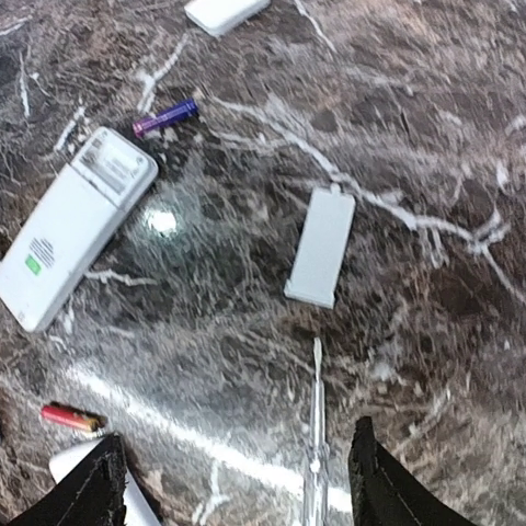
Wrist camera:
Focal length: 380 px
If this photo were rotated 180 degrees, would the purple battery at [183, 110] end up right of centre?
Answer:
yes
A horizontal line sweeps up the photo from the bottom edge. Which of the purple battery at [183, 110] or the red-orange battery at [66, 416] does it touch first?
Answer:
the red-orange battery
If this picture were projected onto a translucent screen, which side would the red-orange battery at [66, 416] be on for someone watching from behind it: right or left?
Answer:
right
Turn the image upside down: which of the red-orange battery at [66, 416] or the purple battery at [183, 110] would now appear higher?
Answer:
the red-orange battery
